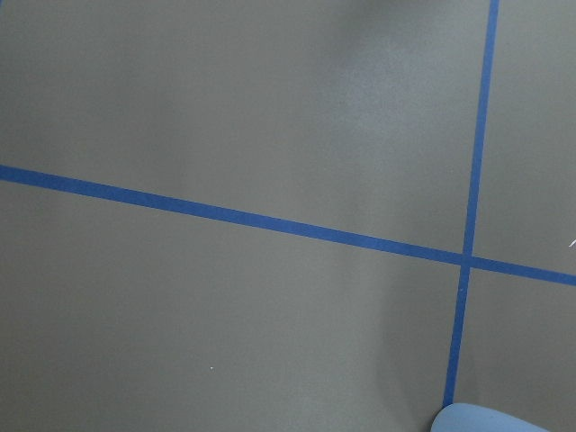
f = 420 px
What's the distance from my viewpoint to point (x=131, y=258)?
11.6 inches.
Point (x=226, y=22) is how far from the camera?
12.6 inches.
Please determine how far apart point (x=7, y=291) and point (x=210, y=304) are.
5.2 inches.
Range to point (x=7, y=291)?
10.8 inches.
